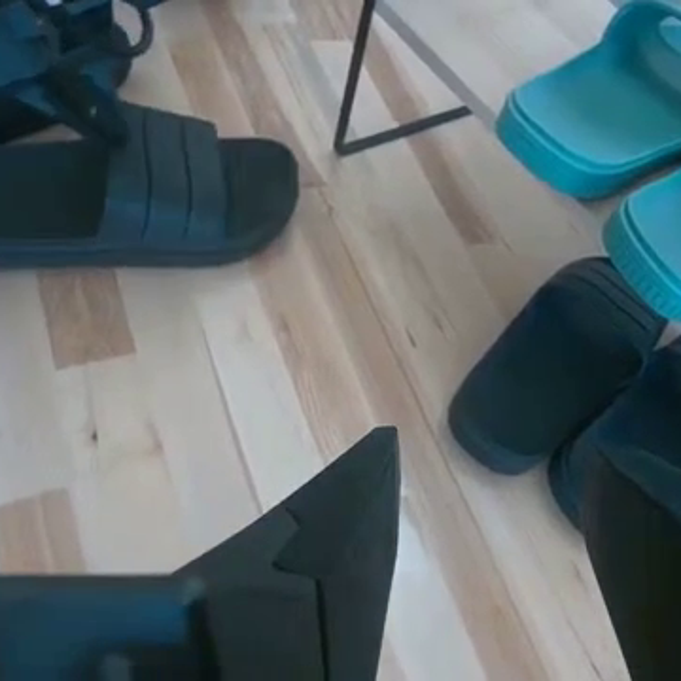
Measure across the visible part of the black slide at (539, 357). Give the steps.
Real size ~ 8.8 cm
Edge pixels: (507, 327), (598, 413)
Size in pixels = sqrt((598 - 507)**2 + (413 - 327)**2) = 125 px
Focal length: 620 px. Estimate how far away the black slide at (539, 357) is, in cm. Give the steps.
Depth = focal length * real size / size in pixels = 620 * 8.8 / 125 = 43.6 cm
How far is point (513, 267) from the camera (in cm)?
52.0
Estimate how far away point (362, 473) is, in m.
0.084
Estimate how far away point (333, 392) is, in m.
0.417
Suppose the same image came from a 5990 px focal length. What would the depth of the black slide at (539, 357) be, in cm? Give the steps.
Depth = focal length * real size / size in pixels = 5990 * 8.8 / 125 = 421.7 cm
